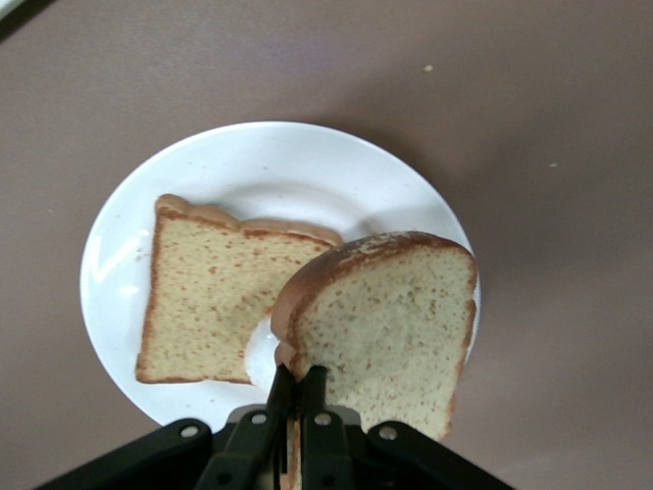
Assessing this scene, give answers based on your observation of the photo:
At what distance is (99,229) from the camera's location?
19.5cm

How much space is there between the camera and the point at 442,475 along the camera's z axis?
0.303 feet

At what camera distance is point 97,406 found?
0.937ft

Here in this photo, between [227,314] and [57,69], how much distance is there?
15.5 cm

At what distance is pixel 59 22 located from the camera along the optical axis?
0.193 metres

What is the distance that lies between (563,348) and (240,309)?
0.222 meters

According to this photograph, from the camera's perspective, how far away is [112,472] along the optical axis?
93 mm

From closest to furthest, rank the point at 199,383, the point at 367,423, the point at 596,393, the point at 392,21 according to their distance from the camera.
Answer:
the point at 367,423, the point at 392,21, the point at 199,383, the point at 596,393

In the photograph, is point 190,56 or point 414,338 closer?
point 414,338

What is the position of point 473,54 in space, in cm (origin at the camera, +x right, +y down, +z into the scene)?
(7.5, -9.9, 20.2)

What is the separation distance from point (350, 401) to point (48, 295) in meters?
0.210

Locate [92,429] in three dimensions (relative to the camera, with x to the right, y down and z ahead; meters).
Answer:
(-0.178, 0.137, 0.294)

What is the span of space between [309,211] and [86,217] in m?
0.133

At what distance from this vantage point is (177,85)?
205 millimetres

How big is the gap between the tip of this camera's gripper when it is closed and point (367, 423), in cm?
3.3

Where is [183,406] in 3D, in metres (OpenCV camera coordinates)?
(-0.091, 0.100, 0.244)

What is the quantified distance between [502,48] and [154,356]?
25.1 centimetres

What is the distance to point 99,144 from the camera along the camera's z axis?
215 millimetres

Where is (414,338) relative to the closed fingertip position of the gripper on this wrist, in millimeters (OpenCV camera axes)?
(48, -20, 8)

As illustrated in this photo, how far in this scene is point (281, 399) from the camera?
0.132m

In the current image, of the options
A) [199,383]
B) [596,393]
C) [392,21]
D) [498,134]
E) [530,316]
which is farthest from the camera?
[596,393]

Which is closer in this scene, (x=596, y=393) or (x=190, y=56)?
(x=190, y=56)

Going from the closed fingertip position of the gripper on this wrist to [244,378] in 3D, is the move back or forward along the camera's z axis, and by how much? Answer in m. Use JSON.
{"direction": "forward", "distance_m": 0.078}

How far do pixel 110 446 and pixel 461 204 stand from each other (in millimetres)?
312

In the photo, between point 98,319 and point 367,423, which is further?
point 98,319

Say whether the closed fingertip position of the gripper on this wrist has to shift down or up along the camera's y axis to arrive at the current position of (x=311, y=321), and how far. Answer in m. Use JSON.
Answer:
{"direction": "up", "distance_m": 0.033}

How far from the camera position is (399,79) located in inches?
8.11
